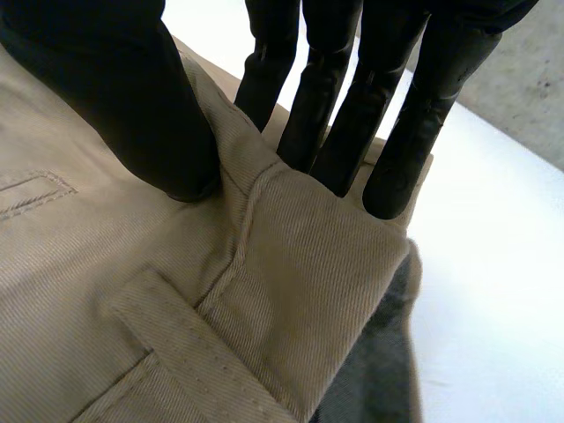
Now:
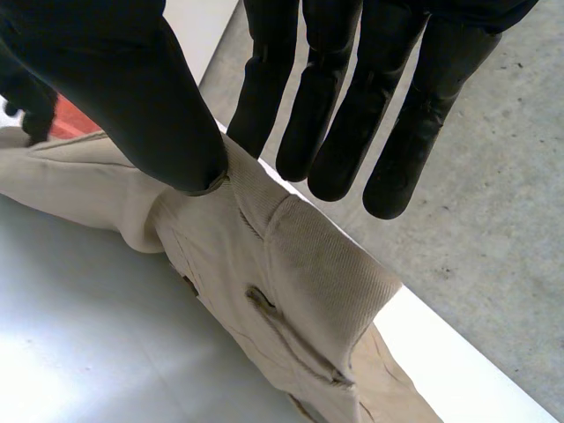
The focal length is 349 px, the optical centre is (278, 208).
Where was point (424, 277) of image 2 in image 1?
[509, 101]
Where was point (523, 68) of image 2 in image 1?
out of view
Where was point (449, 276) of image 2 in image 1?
[549, 92]
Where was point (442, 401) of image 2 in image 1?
[546, 237]
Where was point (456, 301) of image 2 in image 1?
[558, 126]
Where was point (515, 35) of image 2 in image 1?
out of view
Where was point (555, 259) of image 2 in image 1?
out of view
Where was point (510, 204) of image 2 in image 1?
out of view
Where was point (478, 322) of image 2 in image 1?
out of view
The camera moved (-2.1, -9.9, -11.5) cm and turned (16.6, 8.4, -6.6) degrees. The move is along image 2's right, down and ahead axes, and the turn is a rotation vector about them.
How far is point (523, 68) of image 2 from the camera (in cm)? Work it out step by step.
Match in image 1: out of view, so can't triangulate
Estimated depth ~ 57.2 cm
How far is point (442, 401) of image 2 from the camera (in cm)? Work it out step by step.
Match in image 1: (546, 237)
Lens distortion: small
Corrected for the turn = (546, 237) rotated by (-16.6, -8.4, 6.6) degrees = (479, 364)
Shift in x = 479 - 442 = 37 px
Pixels from centre = 479 - 278 = 201 px
Depth = (focal length * move right - pixels from centre * move ahead) / shift = (349 * (-2.1) - 201 * (-11.5)) / 37 = (-732.9 - (-2311.5)) / 37 = 1578.6 / 37 = 42.7 cm
